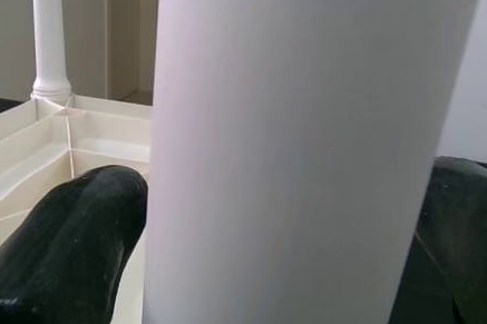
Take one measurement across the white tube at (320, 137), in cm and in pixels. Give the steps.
Actual span ≈ 4.3 cm
Edges: (154, 129), (435, 144)
Apparent span = √((435 − 154)² + (144 − 129)²) = 281 px
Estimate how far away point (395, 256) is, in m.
0.071
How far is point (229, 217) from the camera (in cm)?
6.3
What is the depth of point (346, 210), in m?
0.062
